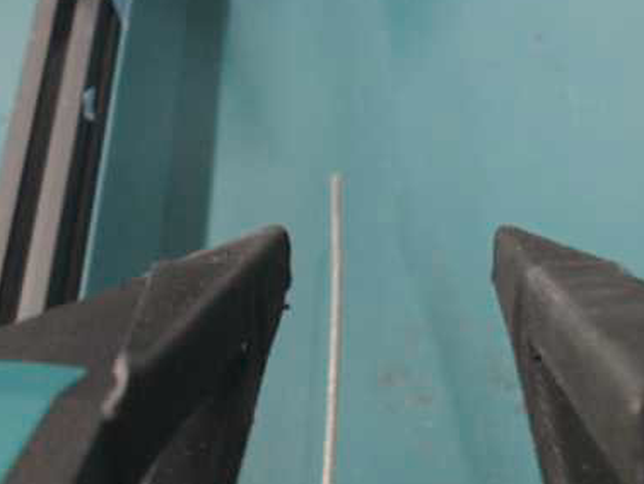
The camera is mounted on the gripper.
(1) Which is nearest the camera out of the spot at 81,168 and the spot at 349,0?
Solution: the spot at 81,168
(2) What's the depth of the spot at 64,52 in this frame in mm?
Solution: 321mm
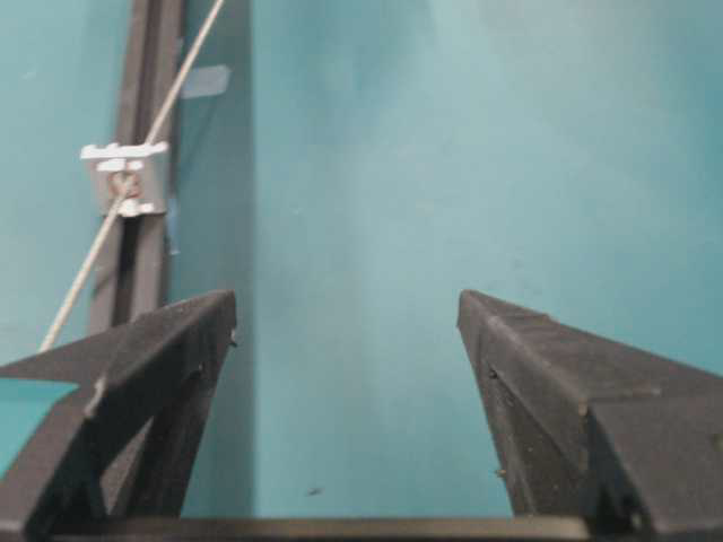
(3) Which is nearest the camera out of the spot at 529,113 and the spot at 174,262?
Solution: the spot at 174,262
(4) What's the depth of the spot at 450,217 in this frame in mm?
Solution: 290mm
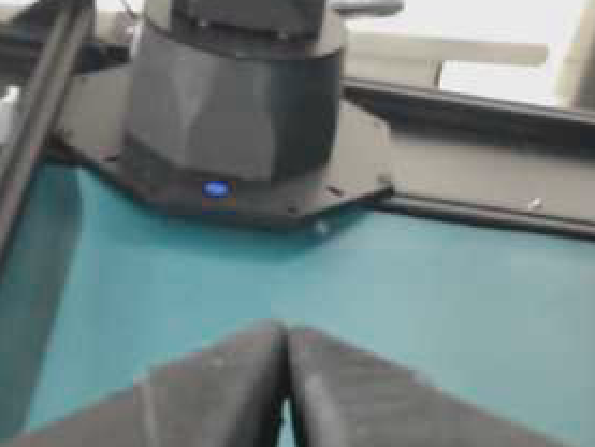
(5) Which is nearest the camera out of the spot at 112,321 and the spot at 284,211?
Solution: the spot at 112,321
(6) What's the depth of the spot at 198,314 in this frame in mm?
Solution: 701mm
